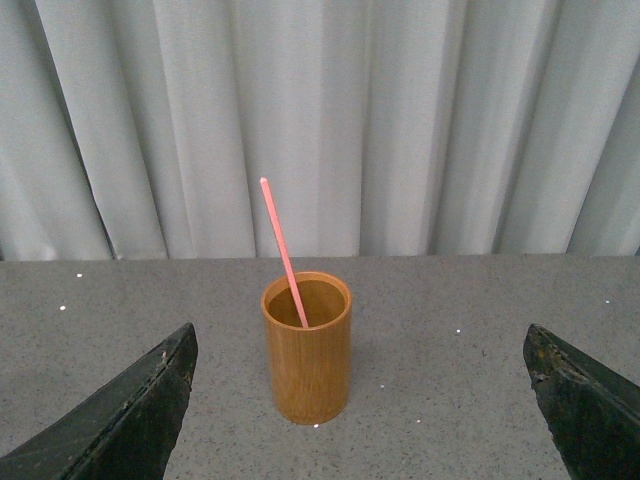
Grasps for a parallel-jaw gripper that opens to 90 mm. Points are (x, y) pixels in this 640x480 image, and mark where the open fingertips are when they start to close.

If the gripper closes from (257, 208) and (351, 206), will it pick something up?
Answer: No

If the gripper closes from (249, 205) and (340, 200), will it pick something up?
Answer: No

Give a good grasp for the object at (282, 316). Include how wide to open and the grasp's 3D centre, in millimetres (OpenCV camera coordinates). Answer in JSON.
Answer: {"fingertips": [[258, 300], [355, 297]], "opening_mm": 90, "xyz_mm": [-13, 50, 373]}

